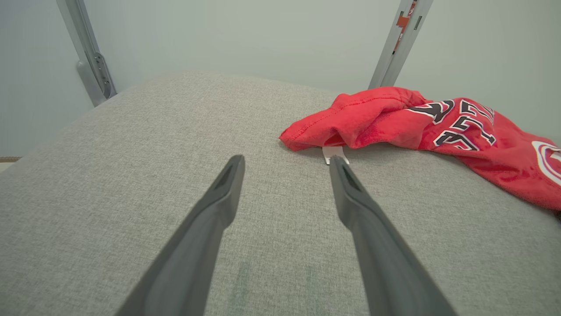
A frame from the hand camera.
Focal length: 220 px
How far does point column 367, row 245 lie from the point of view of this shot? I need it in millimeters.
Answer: It's about 66mm away.
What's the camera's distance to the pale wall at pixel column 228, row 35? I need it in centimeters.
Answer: Maybe 66.4cm.
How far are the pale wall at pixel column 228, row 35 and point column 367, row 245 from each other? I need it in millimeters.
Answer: I'd say 740mm.
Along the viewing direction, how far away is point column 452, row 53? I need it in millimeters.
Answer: About 599mm from the camera.
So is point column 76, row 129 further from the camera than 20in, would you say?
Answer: no
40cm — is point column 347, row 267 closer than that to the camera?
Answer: yes
